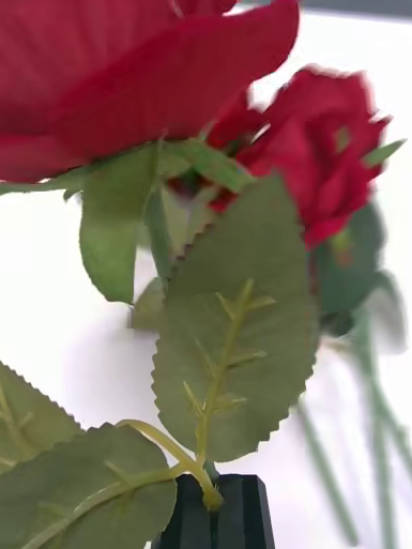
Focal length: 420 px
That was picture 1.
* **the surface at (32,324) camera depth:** 24.0 centimetres
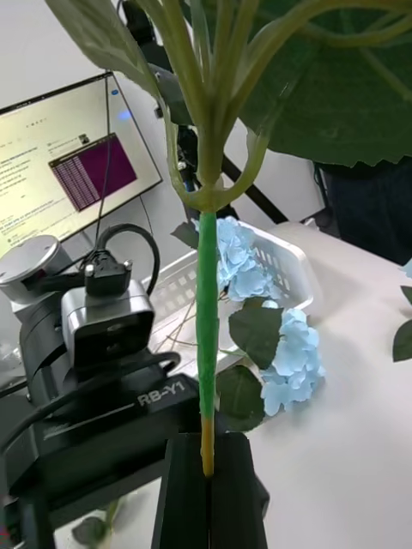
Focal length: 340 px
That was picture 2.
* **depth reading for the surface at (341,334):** 53.2 centimetres
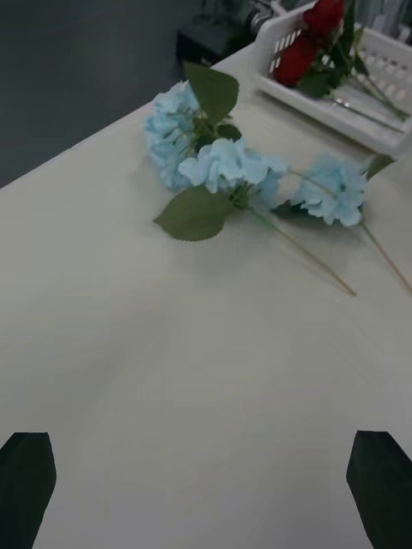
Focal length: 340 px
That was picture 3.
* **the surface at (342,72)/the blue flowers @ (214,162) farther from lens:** the surface at (342,72)
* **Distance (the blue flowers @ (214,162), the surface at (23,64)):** 224.1 centimetres
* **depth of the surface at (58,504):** 28.4 centimetres
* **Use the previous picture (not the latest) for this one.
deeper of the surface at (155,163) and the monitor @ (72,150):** the surface at (155,163)
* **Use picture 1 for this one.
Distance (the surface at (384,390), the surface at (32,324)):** 22.6 centimetres
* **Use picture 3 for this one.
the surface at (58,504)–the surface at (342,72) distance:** 89.1 centimetres
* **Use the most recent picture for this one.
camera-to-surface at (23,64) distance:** 200.2 centimetres
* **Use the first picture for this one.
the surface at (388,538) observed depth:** 24.6 centimetres
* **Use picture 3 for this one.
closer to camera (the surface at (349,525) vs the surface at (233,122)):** the surface at (349,525)
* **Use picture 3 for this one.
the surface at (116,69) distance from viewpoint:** 212.9 centimetres
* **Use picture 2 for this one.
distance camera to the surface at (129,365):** 19.1 centimetres
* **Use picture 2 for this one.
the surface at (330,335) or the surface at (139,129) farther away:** the surface at (139,129)
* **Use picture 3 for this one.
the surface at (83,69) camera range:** 207.2 centimetres
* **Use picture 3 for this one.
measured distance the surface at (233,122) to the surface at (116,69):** 190.1 centimetres
